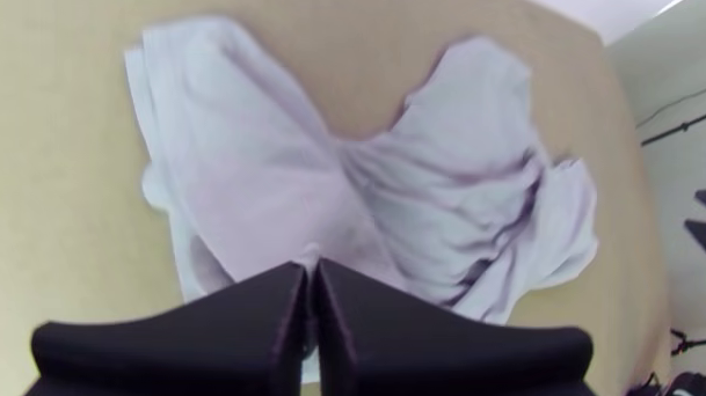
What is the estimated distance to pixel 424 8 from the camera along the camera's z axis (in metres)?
0.395

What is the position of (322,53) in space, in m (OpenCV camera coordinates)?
(-0.023, -0.118, 0.314)

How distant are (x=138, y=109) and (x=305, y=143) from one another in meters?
0.110

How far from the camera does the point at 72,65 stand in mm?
211

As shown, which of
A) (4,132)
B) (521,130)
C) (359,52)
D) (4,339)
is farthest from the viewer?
(521,130)

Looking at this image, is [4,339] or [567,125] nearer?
[4,339]

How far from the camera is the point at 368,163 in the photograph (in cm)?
30.1

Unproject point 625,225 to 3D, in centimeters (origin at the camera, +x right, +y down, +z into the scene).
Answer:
(44.1, 5.4, 53.7)

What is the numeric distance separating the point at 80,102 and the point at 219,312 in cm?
22.8

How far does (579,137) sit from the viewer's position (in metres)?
0.504

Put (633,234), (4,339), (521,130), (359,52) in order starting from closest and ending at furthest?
(4,339) < (359,52) < (521,130) < (633,234)

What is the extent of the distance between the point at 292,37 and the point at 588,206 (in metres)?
0.355

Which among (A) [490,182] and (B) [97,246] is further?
(A) [490,182]

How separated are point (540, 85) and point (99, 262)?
0.523 meters

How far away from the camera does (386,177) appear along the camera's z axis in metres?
0.308

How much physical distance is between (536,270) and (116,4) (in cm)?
42.1

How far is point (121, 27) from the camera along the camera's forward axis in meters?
0.233

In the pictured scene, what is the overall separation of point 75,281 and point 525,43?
567 mm

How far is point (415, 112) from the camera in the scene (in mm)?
331

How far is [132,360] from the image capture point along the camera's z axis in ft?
0.119

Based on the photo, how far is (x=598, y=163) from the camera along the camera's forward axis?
0.522 metres

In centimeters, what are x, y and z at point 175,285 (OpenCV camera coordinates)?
(-10.5, 5.5, 22.2)
